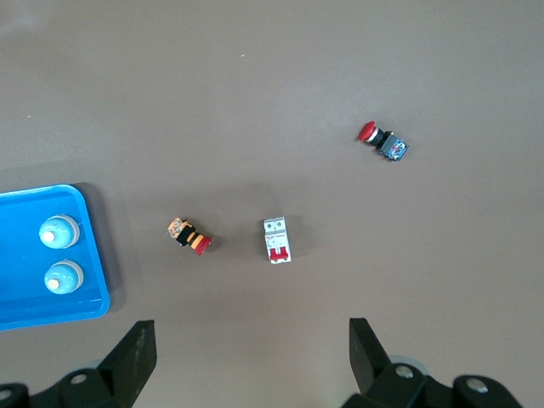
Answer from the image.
Sliding the camera sideways to centre the orange-and-red push button @ x=189, y=235, which way should it move, left or right? left
Gust hitting the orange-and-red push button @ x=189, y=235 on its centre-facing side: would it move right or left in the photo? left
Were this image turned on its side counterclockwise, would the white breaker be shown below or above the red-capped switch? below
Which vertical line of a 3x3 composition grid lies closer to the red-capped switch: left or right? right
